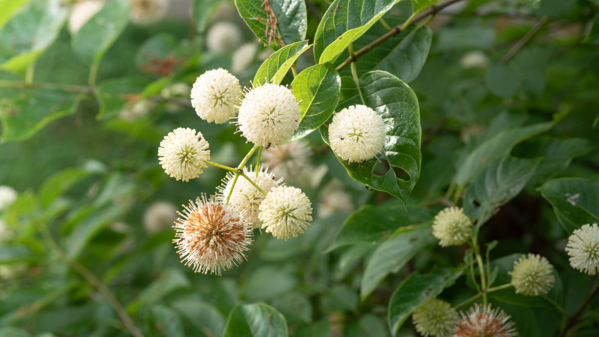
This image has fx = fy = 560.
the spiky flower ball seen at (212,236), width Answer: Best guess: 3.2 cm.
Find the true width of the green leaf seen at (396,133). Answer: Approximately 3.9 cm.
